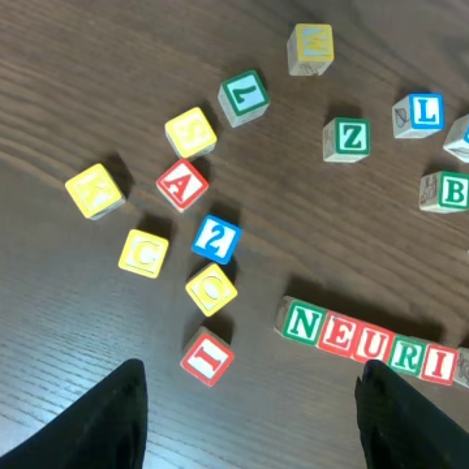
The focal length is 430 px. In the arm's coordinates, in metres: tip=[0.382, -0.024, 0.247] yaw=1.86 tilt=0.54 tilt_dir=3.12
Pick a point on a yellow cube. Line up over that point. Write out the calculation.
Yellow cube: pixel (210, 288)
Going straight down, the gripper lands at: (191, 297)
Error right in the image ~ 0.013 m
Error up in the image ~ 0.006 m
Image right, in the arm's axes = (cos(yaw), sin(yaw)) = (cos(1.86), sin(1.86)) = (-0.285, 0.958)
Image up, in the arm's axes = (-sin(yaw), cos(yaw)) = (-0.958, -0.285)
Move = error right * image right + error up * image up = 0.013 * (-0.285, 0.958) + 0.006 * (-0.958, -0.285) = (-0.009, 0.011) m
New position = tip + move = (0.382, -0.024) + (-0.009, 0.011) = (0.373, -0.013) m
Distance to move = sqrt((-0.009)**2 + 0.011**2) = 0.014 m
Lined up before moving (within 0.02 m)? 0.014 < 0.02, so yes
